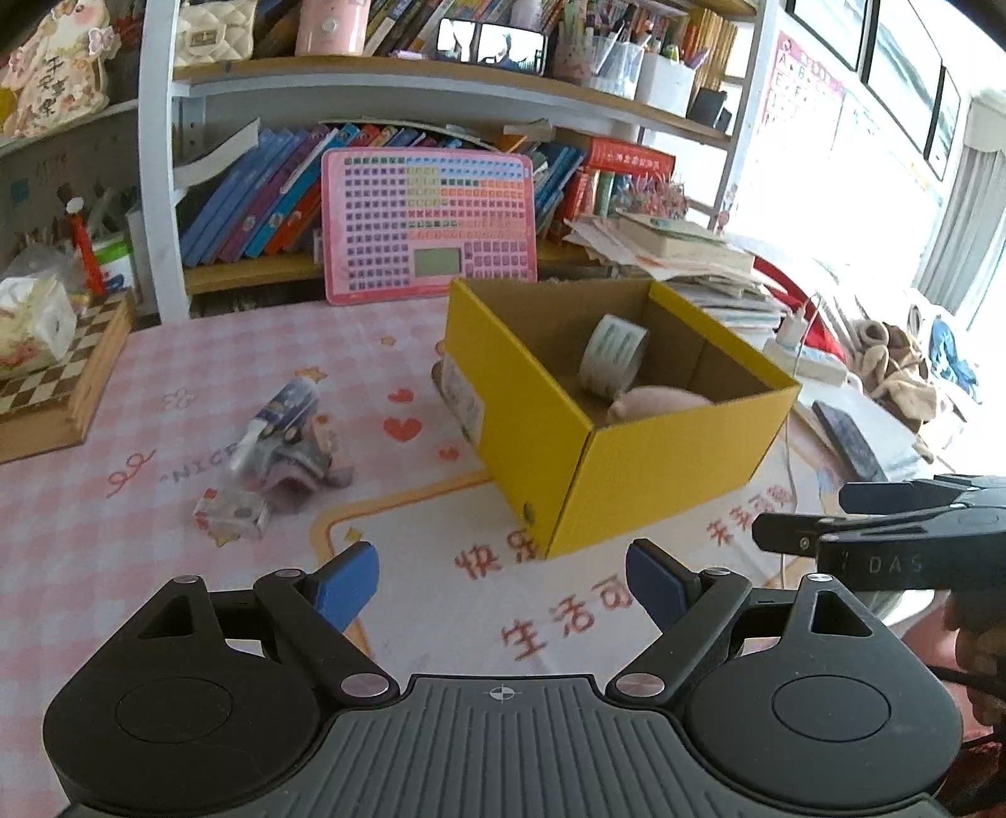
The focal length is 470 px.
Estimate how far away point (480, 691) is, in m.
0.06
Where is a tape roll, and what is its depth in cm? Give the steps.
Location: (613, 359)
Opposite edges: (597, 394), (628, 321)
Size in pixels = sqrt((628 - 597)^2 + (394 - 321)^2) = 79 px
True size ≈ 7.9 cm
Distance from the camera = focal length * true size / size in pixels = 470 * 7.9 / 79 = 47.0 cm
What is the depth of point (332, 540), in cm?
30.2
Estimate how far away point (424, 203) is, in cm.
58.3
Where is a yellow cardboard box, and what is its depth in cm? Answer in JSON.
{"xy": [585, 481], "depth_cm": 27.2}
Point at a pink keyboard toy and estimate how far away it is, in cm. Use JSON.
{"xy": [410, 219], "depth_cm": 58.1}
